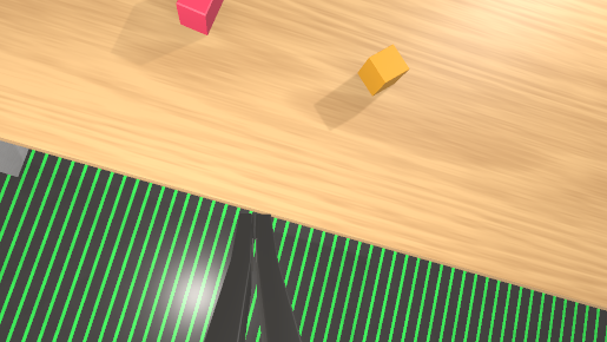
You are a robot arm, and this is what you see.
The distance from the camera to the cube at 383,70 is 13.4 in.
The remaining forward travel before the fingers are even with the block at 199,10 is 10.4 in.
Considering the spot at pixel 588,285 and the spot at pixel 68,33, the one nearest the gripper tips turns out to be the spot at pixel 68,33.
